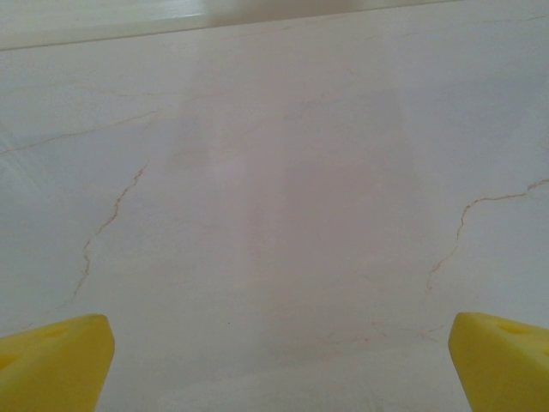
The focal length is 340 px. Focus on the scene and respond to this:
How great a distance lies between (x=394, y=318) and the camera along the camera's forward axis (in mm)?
159

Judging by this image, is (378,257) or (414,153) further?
(414,153)

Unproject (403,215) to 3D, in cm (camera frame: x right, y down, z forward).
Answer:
(7.5, 0.6, 19.7)

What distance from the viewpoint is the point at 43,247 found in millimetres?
196

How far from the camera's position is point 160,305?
0.555 ft

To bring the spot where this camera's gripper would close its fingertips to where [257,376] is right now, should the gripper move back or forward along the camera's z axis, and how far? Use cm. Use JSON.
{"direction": "forward", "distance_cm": 5.2}

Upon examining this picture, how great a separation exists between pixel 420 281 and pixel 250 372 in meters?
0.09

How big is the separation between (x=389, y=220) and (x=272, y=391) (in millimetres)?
111

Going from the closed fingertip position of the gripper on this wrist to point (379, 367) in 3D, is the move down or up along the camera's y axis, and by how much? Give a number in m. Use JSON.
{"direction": "down", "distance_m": 0.036}

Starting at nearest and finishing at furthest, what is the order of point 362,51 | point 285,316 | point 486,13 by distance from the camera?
point 285,316 → point 362,51 → point 486,13

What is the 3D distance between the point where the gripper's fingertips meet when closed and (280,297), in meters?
0.08

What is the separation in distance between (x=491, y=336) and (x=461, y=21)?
1.271ft

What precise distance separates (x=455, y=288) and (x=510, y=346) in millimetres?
104

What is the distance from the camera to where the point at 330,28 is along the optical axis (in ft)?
1.18

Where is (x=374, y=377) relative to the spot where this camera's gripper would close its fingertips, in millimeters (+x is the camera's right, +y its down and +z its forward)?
(41, 38, 49)

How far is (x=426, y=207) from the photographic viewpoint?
0.20m

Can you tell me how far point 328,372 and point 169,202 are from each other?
0.442 ft

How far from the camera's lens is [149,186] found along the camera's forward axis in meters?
0.22

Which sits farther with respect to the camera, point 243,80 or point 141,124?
point 243,80

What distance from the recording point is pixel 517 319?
15.5 cm

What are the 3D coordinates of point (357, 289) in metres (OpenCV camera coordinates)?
(0.041, 0.042, 0.169)

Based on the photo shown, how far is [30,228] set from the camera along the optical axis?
20.6 centimetres

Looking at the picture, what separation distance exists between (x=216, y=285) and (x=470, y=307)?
0.409ft

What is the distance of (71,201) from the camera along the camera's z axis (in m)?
0.22

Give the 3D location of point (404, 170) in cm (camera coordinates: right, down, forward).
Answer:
(8.5, -2.3, 22.0)

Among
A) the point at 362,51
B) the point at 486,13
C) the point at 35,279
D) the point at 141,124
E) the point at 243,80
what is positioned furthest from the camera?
the point at 486,13
